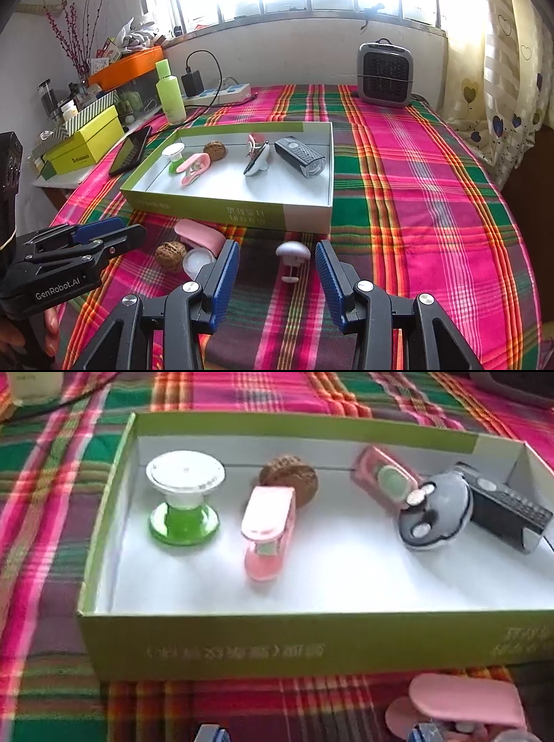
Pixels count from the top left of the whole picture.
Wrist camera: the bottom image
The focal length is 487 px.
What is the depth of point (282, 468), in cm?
22.8
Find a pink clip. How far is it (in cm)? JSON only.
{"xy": [269, 535], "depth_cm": 19.1}
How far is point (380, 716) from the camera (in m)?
0.173
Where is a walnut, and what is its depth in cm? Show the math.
Position in the image: (289, 474)
Opposite edges: (266, 463), (316, 493)
Size in pixels = sqrt((316 - 266)^2 + (493 - 463)^2) = 58 px
True size ≈ 2.9 cm
Depth = focal length * true size / size in pixels = 487 * 2.9 / 58 = 24.3 cm
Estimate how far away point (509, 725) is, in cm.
15.5
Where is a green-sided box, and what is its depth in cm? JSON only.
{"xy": [357, 639], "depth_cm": 16.4}
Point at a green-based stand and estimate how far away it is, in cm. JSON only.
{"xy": [183, 498], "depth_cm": 20.0}
